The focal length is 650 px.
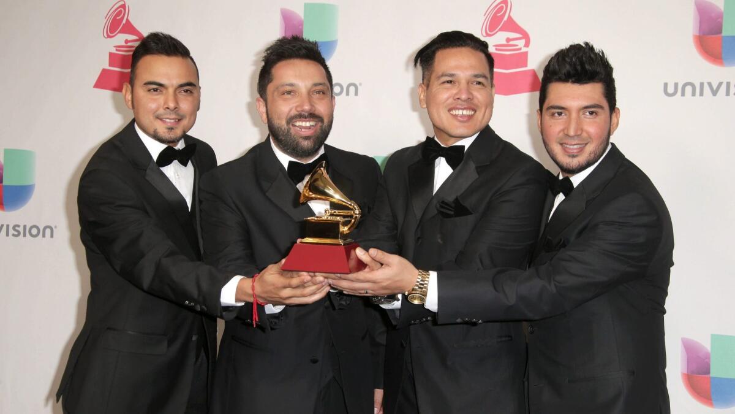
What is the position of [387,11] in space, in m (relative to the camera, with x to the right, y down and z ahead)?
(0.13, -1.23, 4.11)

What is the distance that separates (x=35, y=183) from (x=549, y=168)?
3.53 m

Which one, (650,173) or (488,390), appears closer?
(488,390)

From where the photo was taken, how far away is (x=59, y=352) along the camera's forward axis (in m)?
4.61

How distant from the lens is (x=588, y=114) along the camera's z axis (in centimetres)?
270

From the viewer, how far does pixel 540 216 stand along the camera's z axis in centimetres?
272

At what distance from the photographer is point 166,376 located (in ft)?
9.13

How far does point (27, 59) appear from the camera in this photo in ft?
15.4

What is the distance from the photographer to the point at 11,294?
4660 millimetres

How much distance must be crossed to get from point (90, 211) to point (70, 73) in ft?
7.44

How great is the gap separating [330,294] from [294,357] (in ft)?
0.95

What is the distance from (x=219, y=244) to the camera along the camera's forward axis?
8.89 ft

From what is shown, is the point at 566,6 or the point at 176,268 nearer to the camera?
the point at 176,268

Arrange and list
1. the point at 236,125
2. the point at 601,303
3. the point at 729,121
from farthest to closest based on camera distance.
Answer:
the point at 236,125
the point at 729,121
the point at 601,303

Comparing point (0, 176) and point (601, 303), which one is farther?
point (0, 176)

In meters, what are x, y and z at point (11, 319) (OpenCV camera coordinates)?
(-2.54, 0.81, 4.66)

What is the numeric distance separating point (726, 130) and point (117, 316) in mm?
3304

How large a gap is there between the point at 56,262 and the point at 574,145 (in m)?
3.67

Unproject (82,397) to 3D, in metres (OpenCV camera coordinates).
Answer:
(-1.18, 0.79, 2.71)

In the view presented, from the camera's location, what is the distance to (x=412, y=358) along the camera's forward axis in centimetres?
259

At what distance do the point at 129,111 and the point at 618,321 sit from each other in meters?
3.57

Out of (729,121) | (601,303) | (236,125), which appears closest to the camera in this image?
(601,303)

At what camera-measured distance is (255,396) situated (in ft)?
8.47
